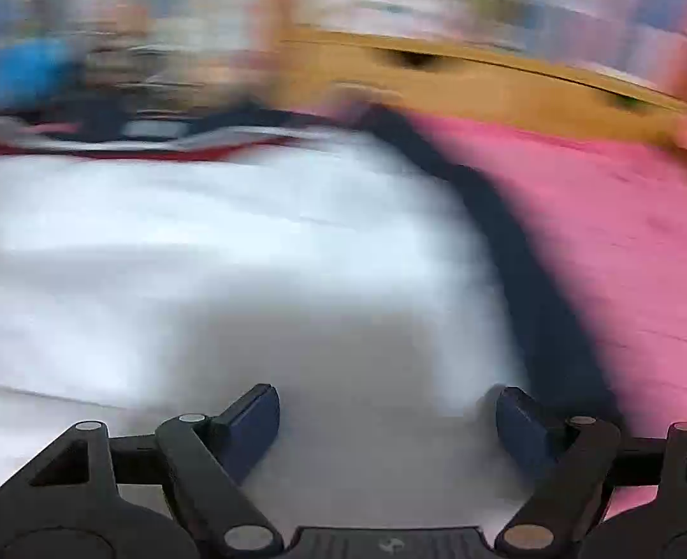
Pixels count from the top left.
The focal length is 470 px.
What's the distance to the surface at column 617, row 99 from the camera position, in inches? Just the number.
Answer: 16.1
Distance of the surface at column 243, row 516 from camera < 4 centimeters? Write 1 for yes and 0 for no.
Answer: 0
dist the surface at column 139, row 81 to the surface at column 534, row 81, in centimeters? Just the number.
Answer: 40.1
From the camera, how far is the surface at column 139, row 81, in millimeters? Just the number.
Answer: 438
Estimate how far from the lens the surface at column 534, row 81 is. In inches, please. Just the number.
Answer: 16.3
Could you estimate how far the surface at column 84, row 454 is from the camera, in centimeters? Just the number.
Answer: 7.9
